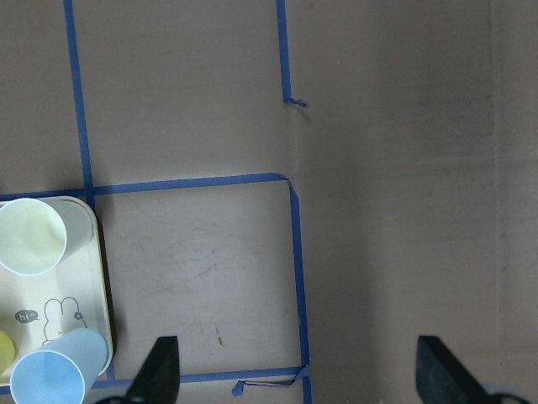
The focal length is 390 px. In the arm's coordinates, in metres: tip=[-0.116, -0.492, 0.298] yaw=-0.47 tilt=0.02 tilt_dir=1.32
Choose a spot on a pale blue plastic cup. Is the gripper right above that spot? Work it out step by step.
Pale blue plastic cup: pixel (56, 374)
Going straight down, the gripper lands at: (283, 230)
Offset right in the image ≈ -0.263 m
Offset up in the image ≈ -0.162 m
Image right, in the arm's axes = (cos(yaw), sin(yaw)) = (cos(-0.47), sin(-0.47)) = (0.892, -0.453)
Image up, in the arm's axes = (-sin(yaw), cos(yaw)) = (0.453, 0.892)
Move = offset right · image right + offset up · image up = -0.263 · (0.892, -0.453) + (-0.162) · (0.453, 0.892) = (-0.308, -0.025) m
Target = tip + move = (-0.116, -0.492) + (-0.308, -0.025) = (-0.424, -0.517) m
Distance to move = √((-0.308)² + (-0.025)²) = 0.309 m
Lined up (within 0.02 m)? 0.309 ≥ 0.02, so no
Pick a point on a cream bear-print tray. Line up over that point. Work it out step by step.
Cream bear-print tray: pixel (53, 303)
Going straight down, the gripper lands at: (283, 230)
Offset right in the image ≈ -0.279 m
Offset up in the image ≈ -0.088 m
Image right, in the arm's axes = (cos(yaw), sin(yaw)) = (cos(-0.47), sin(-0.47)) = (0.892, -0.453)
Image up, in the arm's axes = (-sin(yaw), cos(yaw)) = (0.453, 0.892)
Move = offset right · image right + offset up · image up = -0.279 · (0.892, -0.453) + (-0.088) · (0.453, 0.892) = (-0.289, 0.048) m
Target = tip + move = (-0.116, -0.492) + (-0.289, 0.048) = (-0.405, -0.444) m
Distance to move = √((-0.289)² + 0.048²) = 0.293 m
Lined up before moving (within 0.02 m)? 0.293 ≥ 0.02, so no
